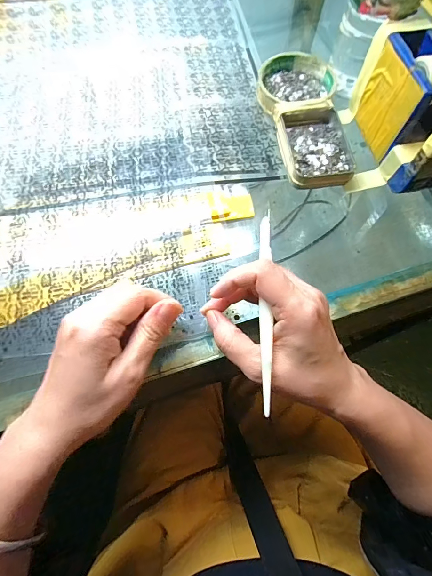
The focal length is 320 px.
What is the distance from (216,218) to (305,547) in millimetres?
338

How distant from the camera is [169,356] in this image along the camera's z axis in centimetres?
26.1

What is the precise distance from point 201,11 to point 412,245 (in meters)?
0.449

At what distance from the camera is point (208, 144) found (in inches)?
12.93

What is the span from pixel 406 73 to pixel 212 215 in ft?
0.652

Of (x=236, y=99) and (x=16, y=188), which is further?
(x=236, y=99)

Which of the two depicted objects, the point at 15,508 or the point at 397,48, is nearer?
the point at 15,508

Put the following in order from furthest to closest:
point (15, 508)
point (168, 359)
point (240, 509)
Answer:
point (240, 509) > point (168, 359) > point (15, 508)

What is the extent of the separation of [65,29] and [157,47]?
0.119 m

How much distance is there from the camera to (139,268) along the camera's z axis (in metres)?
0.279

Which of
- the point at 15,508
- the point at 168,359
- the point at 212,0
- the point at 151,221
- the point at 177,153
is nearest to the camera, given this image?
the point at 15,508

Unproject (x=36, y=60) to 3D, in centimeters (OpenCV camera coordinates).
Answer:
(-21.1, -26.8, 37.8)

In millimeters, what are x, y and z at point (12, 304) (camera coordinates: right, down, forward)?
(-170, 14, 267)

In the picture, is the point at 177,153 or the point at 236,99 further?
the point at 236,99

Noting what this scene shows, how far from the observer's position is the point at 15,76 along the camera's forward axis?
0.366 m

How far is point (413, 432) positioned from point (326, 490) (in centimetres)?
18.7

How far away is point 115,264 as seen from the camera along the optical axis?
27.8cm

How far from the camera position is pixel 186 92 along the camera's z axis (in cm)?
35.5

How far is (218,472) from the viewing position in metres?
0.402

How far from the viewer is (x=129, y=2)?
0.417 m

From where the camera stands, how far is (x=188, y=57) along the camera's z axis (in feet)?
1.257

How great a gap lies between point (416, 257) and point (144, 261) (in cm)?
42.4

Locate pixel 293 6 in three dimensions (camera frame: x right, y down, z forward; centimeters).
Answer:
(16.3, -59.3, 67.7)
